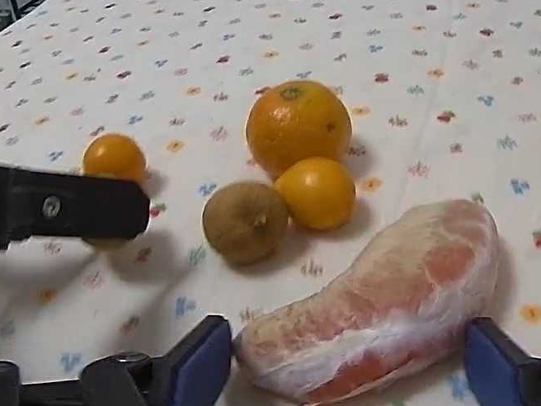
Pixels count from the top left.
[request] Would nudging the peeled pomelo segment at 395,312 rightward in the camera's view give it more room from the orange fruit at 298,118?
(A) no
(B) yes
[reply] B
[request] Scanning the image like a line of Arabic text, which would you come to first, the peeled pomelo segment at 395,312 or the orange fruit at 298,118?
(A) the peeled pomelo segment
(B) the orange fruit
[reply] A
[request] Looking from the bottom of the picture upward, is the orange fruit at 298,118 seen earlier than the peeled pomelo segment at 395,312?
(A) yes
(B) no
[reply] B
